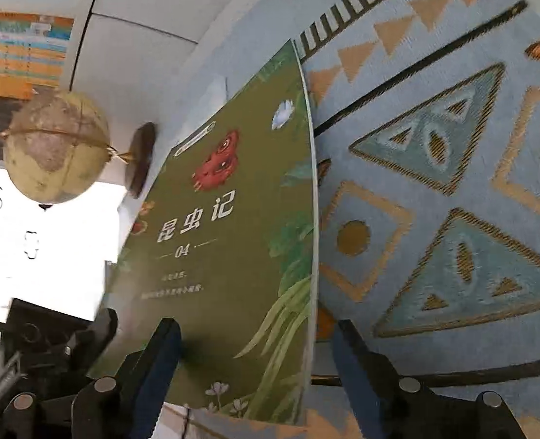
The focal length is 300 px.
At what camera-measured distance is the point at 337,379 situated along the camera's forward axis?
0.12 m

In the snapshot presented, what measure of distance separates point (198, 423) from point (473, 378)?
0.23 metres

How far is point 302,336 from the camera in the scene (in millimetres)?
95

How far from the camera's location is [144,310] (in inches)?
6.23

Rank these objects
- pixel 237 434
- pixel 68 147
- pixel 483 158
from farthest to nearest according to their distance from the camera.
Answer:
pixel 68 147
pixel 237 434
pixel 483 158

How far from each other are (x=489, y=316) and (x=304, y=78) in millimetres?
162

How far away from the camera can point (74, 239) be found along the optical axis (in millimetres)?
1530

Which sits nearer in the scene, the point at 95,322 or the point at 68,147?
the point at 95,322

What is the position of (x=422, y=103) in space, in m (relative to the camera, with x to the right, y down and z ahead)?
(0.066, -0.051, 0.111)

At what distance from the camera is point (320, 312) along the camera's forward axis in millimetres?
140

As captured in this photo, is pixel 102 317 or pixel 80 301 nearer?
pixel 102 317

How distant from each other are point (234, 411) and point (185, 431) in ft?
0.71

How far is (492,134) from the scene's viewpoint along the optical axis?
8.5cm

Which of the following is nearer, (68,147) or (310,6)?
(310,6)

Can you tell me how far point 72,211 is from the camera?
1.57 m

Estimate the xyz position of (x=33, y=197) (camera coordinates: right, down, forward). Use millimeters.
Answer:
(-364, -44, 358)

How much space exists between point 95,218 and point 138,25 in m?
1.62

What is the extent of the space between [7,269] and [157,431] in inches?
64.75

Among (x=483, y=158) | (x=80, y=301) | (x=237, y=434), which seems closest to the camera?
(x=483, y=158)

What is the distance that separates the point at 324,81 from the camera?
0.16 metres

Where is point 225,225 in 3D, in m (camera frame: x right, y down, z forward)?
(-0.023, 0.003, 0.157)

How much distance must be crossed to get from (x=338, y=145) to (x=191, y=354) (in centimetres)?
12.3

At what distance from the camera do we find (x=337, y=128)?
0.15 metres
